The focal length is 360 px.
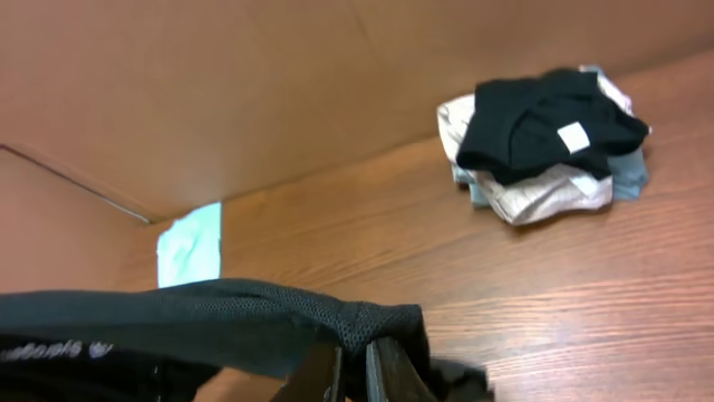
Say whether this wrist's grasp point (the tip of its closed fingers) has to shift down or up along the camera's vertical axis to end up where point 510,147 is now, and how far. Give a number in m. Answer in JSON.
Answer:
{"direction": "up", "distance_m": 0.108}

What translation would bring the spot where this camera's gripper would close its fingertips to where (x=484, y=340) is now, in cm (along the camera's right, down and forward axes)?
(19.3, 17.2, 43.5)

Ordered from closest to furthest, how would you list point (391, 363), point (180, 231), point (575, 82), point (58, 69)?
point (391, 363) → point (575, 82) → point (58, 69) → point (180, 231)

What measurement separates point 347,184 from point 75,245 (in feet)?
2.514

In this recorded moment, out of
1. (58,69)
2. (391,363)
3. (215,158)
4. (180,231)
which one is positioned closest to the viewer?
(391,363)

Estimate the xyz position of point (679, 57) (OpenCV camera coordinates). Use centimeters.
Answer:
(57.3, -24.9, 63.1)

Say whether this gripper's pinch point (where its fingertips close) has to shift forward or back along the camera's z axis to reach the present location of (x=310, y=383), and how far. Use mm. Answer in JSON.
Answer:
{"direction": "back", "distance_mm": 36}

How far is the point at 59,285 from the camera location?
0.916 m

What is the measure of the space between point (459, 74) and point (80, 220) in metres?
1.048

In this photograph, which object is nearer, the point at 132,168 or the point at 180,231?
the point at 132,168

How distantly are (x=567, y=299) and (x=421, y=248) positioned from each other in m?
0.241

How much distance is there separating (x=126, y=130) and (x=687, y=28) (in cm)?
106.5

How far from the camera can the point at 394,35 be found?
0.592 m

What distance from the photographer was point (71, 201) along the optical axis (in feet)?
3.229

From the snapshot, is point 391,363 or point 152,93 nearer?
point 391,363

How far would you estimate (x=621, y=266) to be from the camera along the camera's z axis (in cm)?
50.0

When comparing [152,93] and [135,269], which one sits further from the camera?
[135,269]

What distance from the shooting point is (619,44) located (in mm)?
619

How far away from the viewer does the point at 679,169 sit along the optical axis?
1.750 ft

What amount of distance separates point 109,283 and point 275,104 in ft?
2.495

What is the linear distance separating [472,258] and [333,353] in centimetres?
57.8

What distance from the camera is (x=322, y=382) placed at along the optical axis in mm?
59

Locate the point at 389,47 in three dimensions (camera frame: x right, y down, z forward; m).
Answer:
(0.061, -0.257, 0.612)

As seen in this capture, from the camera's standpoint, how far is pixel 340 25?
0.575 metres

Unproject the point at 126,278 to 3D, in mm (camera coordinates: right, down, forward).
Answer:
(-654, 228, 1034)

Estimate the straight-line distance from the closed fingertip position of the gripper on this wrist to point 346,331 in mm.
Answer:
16

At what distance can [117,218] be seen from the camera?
43.00 inches
